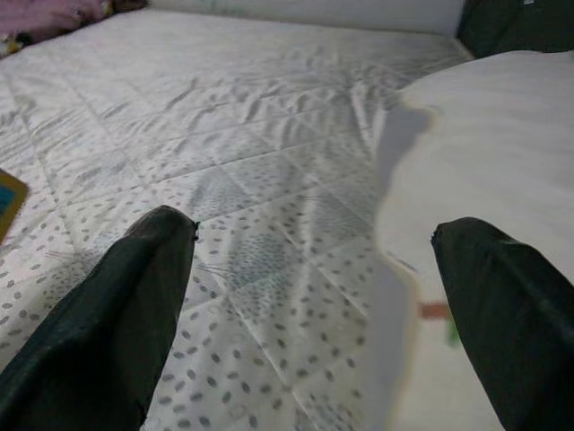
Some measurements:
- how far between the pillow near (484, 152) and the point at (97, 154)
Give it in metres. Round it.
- approximately 0.48 metres
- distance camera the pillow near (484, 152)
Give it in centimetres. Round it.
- approximately 27 centimetres
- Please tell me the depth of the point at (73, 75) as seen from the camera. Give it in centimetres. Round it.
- approximately 76 centimetres
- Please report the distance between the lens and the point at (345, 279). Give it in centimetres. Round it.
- approximately 36 centimetres
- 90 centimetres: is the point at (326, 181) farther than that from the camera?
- no
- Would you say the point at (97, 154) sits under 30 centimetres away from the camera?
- no
